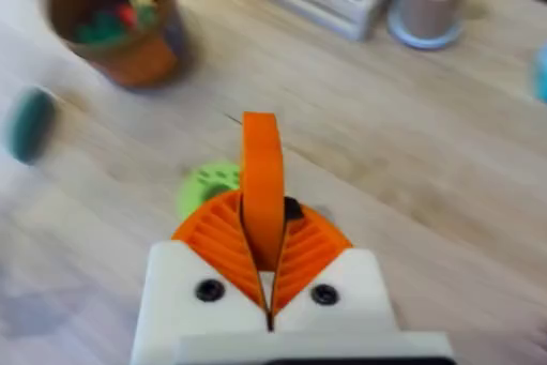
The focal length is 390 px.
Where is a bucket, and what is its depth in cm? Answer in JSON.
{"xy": [136, 60], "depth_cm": 42.1}
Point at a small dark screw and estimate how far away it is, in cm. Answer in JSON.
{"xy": [210, 289], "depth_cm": 14.0}
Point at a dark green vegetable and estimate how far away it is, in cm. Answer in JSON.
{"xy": [34, 108], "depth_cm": 46.8}
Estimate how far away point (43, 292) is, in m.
0.432
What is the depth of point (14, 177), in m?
0.478
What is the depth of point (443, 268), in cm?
37.8
